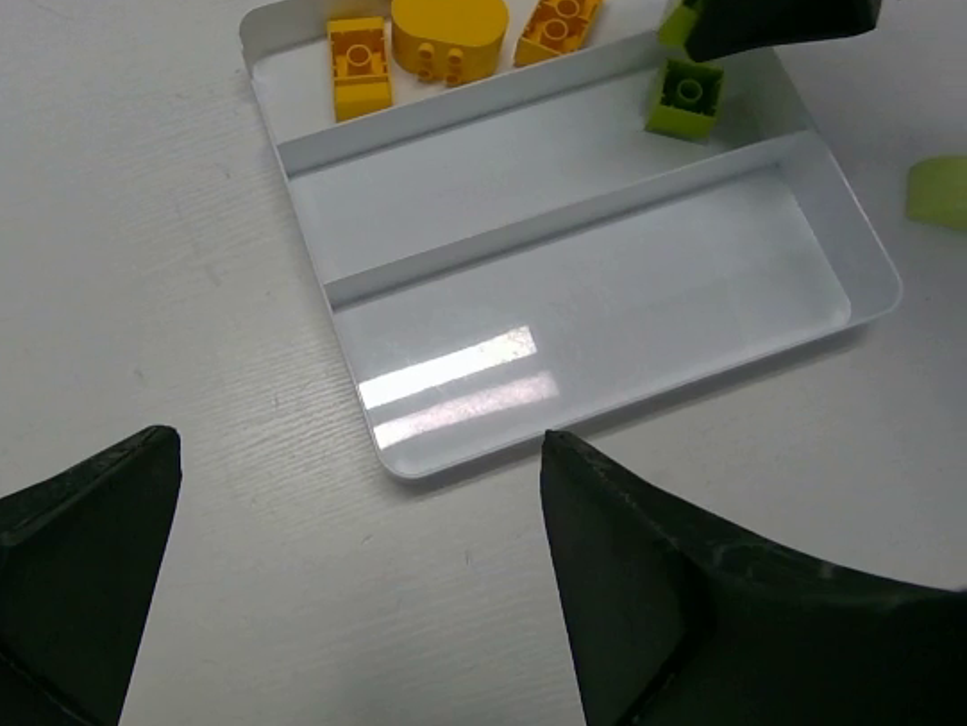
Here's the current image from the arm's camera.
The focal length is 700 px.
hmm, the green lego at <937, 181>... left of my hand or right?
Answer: right
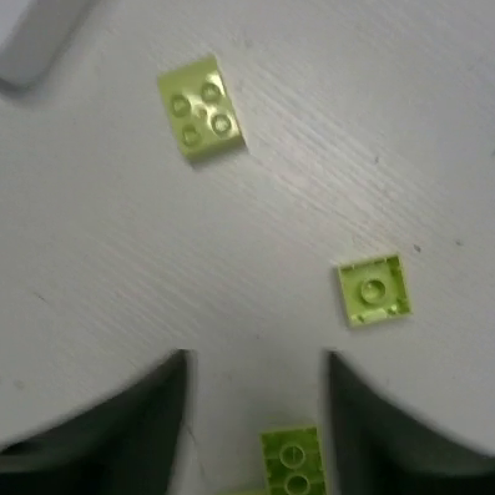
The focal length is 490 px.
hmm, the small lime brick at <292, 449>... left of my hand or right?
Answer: right
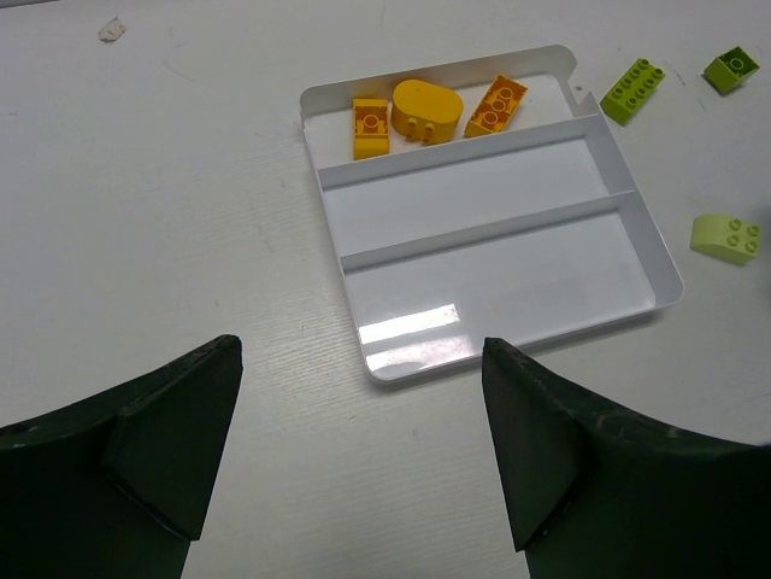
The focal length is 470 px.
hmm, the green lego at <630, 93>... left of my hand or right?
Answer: right
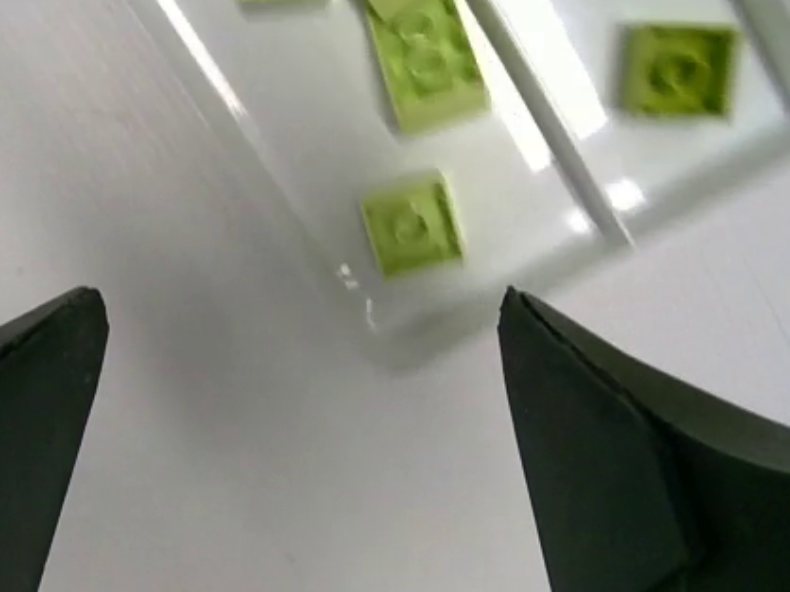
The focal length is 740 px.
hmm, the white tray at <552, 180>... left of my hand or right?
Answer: right
